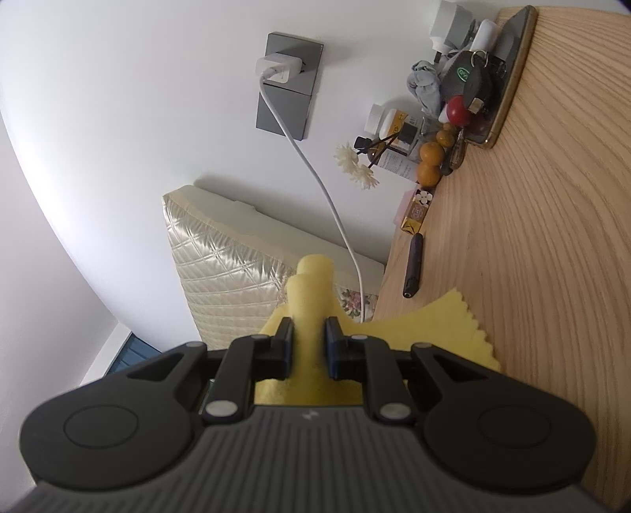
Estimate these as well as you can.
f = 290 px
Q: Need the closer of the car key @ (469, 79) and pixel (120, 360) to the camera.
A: the car key @ (469, 79)
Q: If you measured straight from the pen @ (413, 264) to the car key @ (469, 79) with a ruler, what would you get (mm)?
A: about 185mm
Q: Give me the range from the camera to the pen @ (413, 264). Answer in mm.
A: about 266mm
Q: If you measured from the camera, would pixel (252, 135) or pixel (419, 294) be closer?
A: pixel (419, 294)
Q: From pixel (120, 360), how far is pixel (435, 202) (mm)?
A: about 3198mm
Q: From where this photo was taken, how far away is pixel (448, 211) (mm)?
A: about 241mm
